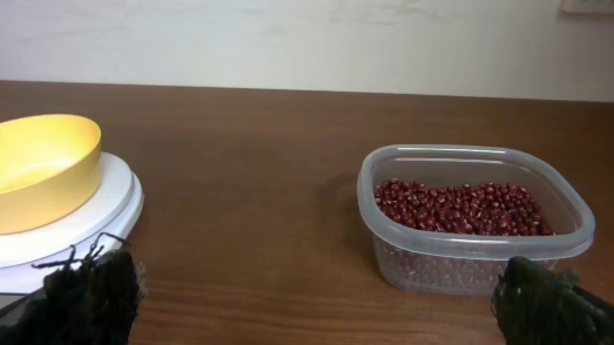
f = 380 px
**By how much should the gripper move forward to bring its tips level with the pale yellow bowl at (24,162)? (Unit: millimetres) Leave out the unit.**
227

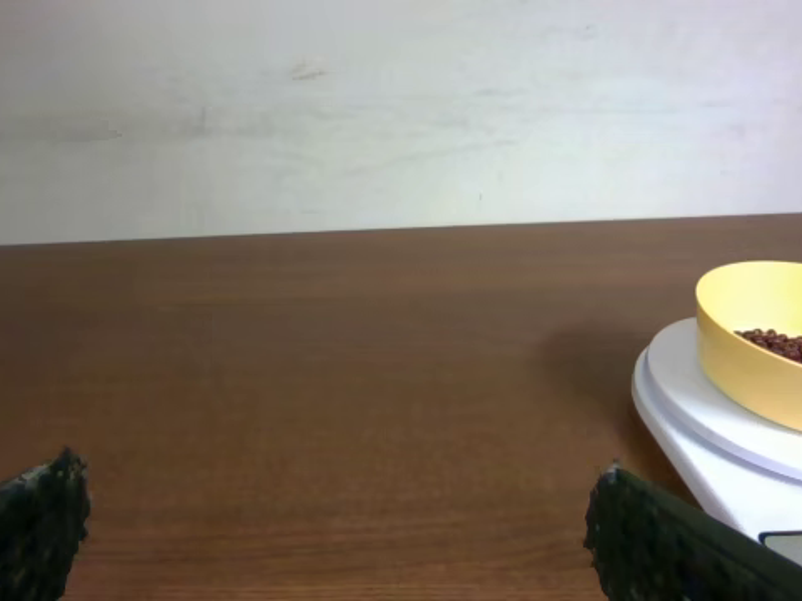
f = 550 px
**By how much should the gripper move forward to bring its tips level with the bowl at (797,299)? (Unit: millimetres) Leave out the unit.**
227

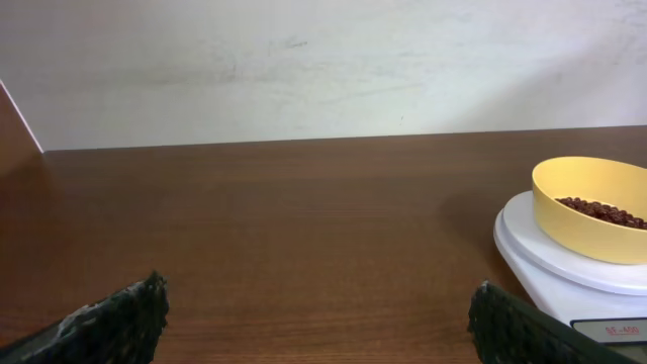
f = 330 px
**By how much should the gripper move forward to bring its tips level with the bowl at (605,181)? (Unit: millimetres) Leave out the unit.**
224

